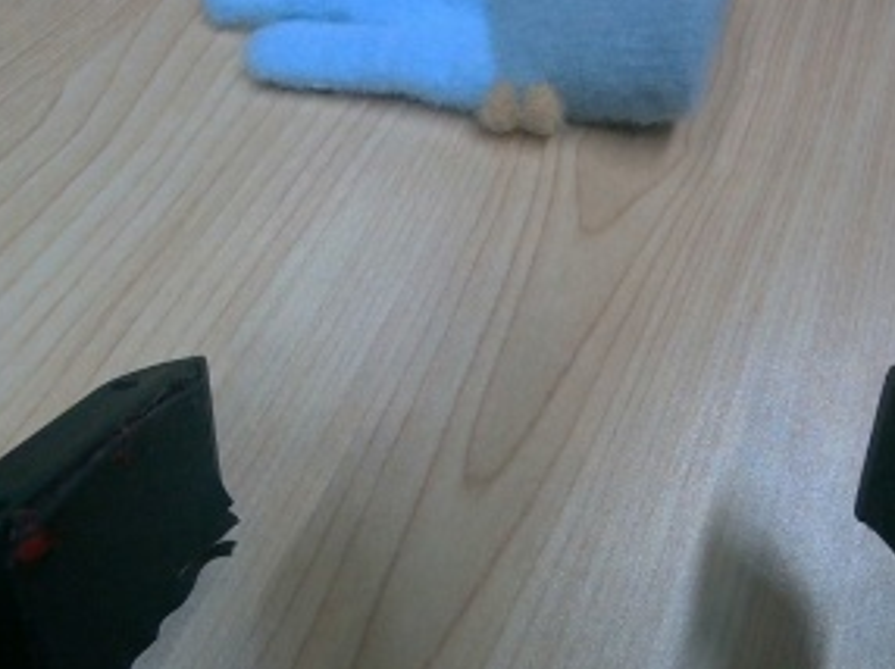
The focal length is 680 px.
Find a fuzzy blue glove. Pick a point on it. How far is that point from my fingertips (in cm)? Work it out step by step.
Where the fingertips would meet: at (533, 411), depth ≈ 11.4 cm
Fuzzy blue glove: at (533, 60), depth ≈ 14.5 cm
Ahead = object depth - fingertip depth = 14.5 - 11.4 = 3.1 cm
Right of the fingertips ≈ 0.3 cm
Down from the fingertips ≈ -7.3 cm
Total distance = √(ahead² + right² + down²) = √(3.1² + 0.3² + (-7.3)²) = 7.9 cm
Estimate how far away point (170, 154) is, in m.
0.15
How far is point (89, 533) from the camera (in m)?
0.07
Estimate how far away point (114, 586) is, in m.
0.07
